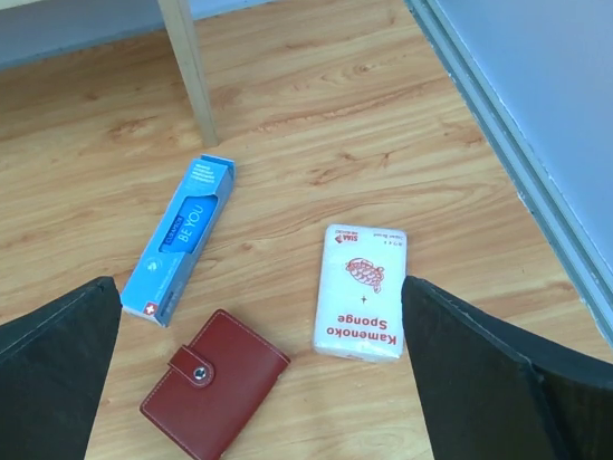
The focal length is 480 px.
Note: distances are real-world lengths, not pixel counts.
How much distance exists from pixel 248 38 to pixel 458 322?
0.55 metres

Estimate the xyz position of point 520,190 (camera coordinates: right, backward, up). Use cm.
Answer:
(21.0, -49.4, 3.9)

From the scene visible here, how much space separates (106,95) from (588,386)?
0.58 m

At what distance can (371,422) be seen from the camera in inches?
14.79

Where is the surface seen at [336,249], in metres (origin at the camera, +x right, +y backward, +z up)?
(0.025, -0.415, -0.017)

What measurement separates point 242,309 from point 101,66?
368mm

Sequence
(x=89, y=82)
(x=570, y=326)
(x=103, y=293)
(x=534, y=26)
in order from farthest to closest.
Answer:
(x=89, y=82)
(x=534, y=26)
(x=570, y=326)
(x=103, y=293)

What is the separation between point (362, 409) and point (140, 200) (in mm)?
289

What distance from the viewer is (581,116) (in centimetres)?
45.3

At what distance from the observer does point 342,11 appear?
601mm

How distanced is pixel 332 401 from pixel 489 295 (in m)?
0.16

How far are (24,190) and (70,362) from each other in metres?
0.46

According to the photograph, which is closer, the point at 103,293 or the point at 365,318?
the point at 103,293

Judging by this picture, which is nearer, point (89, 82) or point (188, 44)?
point (188, 44)

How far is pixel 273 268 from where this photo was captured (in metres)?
0.44

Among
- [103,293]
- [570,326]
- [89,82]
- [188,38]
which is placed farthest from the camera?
[89,82]

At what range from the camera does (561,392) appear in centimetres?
7.3

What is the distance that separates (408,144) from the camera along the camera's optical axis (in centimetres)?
50.1

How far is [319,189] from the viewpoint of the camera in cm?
47.7

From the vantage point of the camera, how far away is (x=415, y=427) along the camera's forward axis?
37.4 cm

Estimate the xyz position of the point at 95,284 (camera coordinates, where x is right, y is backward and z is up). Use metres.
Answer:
(-0.060, -0.130, -0.015)

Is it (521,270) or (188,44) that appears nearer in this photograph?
(188,44)

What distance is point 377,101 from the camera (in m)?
0.53
